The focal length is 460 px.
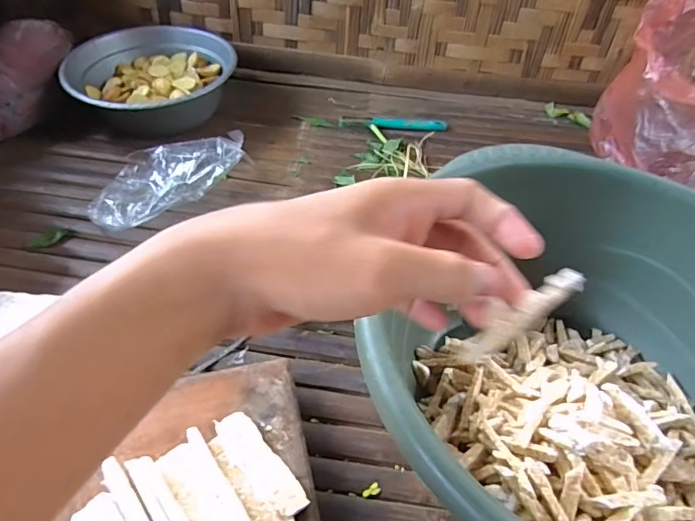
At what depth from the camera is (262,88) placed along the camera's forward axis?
79.3cm

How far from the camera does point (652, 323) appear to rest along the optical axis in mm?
434

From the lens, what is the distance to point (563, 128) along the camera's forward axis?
2.417 feet

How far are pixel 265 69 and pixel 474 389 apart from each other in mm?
653

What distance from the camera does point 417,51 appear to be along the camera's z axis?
0.754 m

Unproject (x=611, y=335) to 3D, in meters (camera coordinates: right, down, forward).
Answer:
(0.263, 0.074, 0.454)

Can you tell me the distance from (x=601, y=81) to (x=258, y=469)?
2.530 ft

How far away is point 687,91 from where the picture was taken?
581mm

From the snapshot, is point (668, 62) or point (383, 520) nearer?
point (383, 520)

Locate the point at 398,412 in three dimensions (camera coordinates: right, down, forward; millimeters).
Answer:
(29, 85, 257)

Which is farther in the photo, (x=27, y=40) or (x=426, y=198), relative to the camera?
(x=27, y=40)

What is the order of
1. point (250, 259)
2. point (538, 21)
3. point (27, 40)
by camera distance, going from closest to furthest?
point (250, 259) → point (27, 40) → point (538, 21)

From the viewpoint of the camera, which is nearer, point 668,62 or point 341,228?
point 341,228

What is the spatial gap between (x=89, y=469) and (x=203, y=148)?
1.572ft

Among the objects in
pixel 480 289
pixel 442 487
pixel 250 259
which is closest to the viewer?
pixel 250 259

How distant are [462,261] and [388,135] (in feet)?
1.829

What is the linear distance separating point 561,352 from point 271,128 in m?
0.515

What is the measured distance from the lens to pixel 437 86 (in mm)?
781

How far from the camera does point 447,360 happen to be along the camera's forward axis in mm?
413

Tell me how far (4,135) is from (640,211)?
756mm

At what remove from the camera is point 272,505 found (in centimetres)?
31.3

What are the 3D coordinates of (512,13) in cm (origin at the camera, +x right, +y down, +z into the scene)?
(25.7, -38.4, 69.9)

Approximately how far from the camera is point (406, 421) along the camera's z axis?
0.832ft
